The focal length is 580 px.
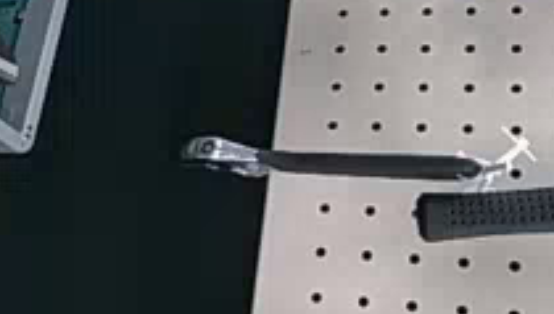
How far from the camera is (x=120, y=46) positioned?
1.610ft

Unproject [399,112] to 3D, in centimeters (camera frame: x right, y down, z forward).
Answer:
(8.0, -2.9, 38.5)

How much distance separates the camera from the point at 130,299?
1.351ft

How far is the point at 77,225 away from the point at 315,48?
22.6cm

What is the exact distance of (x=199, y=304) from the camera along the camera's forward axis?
1.311 ft

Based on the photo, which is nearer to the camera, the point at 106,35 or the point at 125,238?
the point at 125,238

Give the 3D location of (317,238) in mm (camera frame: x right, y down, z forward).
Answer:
(25, 52, 356)

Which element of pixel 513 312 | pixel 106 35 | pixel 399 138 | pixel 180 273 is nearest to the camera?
pixel 513 312

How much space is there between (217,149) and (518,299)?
196 millimetres

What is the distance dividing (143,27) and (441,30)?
0.243 m

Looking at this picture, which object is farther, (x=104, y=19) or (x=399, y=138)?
(x=104, y=19)

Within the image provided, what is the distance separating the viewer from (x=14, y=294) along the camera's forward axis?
432 millimetres

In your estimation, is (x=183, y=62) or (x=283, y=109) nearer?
(x=283, y=109)

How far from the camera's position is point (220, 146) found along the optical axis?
0.281 meters

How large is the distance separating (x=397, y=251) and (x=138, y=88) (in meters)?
0.253

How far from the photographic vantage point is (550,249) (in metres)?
0.337

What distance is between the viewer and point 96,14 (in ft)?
1.662

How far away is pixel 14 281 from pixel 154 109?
0.573 ft

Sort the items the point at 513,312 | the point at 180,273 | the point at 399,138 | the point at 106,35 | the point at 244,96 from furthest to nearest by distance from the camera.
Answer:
the point at 106,35, the point at 244,96, the point at 180,273, the point at 399,138, the point at 513,312

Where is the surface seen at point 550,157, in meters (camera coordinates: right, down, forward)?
(0.168, 0.001, 0.357)

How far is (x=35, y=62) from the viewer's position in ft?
1.083

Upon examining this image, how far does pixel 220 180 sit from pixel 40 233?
0.152m

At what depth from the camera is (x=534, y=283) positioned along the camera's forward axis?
0.331 m
